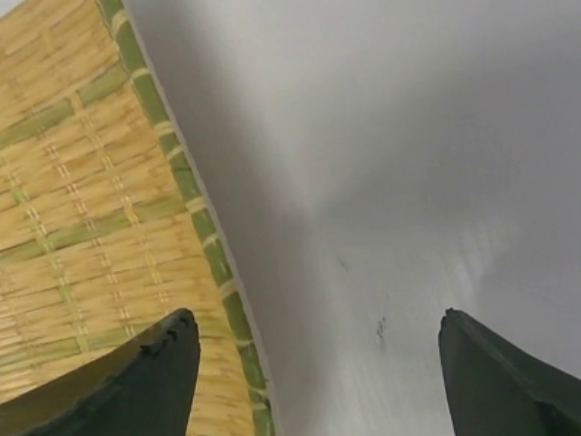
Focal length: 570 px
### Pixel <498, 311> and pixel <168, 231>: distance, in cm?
I get 11.2 centimetres.

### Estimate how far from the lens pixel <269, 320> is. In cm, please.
20.2 centimetres.

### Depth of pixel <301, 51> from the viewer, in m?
Estimated at 0.180 metres.

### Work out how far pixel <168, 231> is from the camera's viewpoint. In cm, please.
Looks like 20.0 centimetres.

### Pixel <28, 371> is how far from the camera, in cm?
25.2 centimetres or so.

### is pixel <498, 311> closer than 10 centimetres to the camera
no

